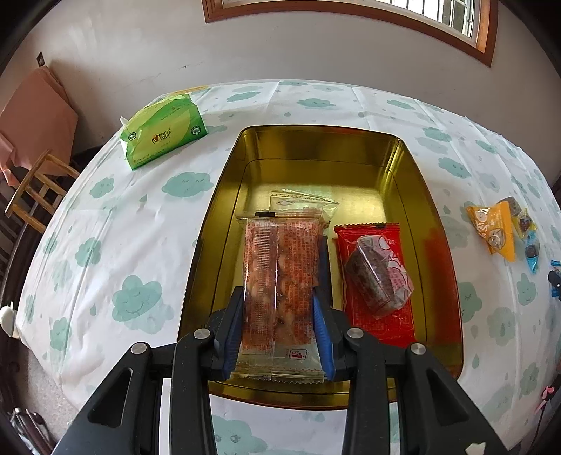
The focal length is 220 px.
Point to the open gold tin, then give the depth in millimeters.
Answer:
[315, 147], 224 millimeters

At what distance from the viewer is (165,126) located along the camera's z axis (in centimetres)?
25.1

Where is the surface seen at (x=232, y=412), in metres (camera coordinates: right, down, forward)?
(-0.034, 0.128, 0.117)

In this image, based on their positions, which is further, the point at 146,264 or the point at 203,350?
the point at 146,264

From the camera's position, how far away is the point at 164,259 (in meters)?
0.188

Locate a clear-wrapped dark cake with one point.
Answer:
(376, 276)

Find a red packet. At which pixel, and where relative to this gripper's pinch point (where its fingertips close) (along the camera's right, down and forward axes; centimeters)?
(378, 314), offset (6.9, 1.8, 0.1)

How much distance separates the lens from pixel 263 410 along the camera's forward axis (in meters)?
0.118

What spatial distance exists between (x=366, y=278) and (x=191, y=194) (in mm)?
201

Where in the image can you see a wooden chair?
(28, 218)

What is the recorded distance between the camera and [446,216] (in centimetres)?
19.4

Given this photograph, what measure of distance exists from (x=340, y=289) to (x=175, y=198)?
201 millimetres

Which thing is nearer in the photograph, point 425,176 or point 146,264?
point 146,264

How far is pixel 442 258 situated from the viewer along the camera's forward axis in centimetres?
12.6

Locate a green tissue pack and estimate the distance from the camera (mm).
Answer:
(163,131), 253 mm

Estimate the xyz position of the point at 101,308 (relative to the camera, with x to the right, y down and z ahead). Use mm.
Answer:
(-187, 74, 161)

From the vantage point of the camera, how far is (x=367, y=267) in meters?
0.129

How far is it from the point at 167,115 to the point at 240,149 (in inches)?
6.35

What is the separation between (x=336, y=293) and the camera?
165mm

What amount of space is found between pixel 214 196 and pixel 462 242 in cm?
25.4

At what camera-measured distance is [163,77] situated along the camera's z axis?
91.9 centimetres

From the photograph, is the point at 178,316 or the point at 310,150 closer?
the point at 178,316
